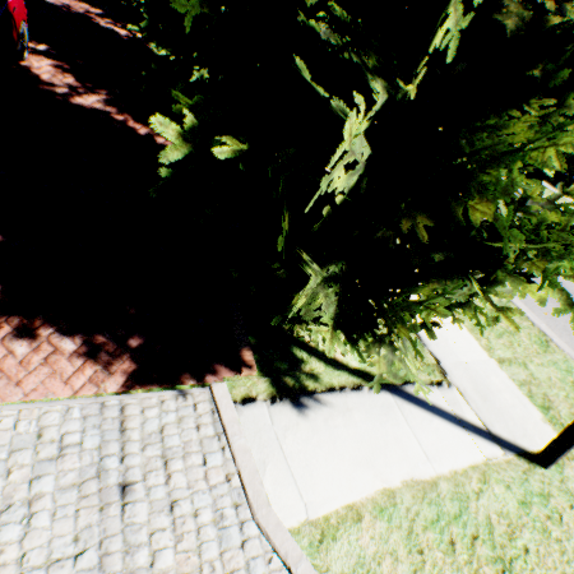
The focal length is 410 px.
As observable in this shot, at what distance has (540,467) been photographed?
16.4 ft

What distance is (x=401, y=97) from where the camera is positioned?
336 cm

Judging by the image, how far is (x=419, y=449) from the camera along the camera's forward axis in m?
4.74

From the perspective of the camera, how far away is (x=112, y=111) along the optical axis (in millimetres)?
8161

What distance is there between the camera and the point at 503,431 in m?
5.33

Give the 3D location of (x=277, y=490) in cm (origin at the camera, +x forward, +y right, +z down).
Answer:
(393, -8, 192)

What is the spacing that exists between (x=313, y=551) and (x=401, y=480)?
128 cm

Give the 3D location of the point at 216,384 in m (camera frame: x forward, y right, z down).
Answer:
(4.73, -0.79, 1.11)

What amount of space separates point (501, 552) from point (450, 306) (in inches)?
109

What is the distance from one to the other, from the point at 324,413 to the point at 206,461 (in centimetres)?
145

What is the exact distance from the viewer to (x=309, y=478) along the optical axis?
410 cm

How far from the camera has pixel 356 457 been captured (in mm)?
4439

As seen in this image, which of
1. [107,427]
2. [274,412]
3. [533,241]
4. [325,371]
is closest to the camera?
[533,241]

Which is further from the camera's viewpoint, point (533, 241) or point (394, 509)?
point (394, 509)

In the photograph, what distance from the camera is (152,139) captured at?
4.45 metres

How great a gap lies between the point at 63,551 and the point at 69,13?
13.1m

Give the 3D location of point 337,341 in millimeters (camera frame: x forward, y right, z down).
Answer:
(3401, 432, 447)

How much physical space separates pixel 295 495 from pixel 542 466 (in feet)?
10.8

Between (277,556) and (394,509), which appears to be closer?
(277,556)

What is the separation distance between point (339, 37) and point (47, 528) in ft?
13.9

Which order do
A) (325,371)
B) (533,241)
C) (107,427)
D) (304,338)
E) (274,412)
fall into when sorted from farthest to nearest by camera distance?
(304,338)
(325,371)
(274,412)
(107,427)
(533,241)

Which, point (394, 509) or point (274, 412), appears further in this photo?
point (274, 412)

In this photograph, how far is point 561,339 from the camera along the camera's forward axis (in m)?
7.91
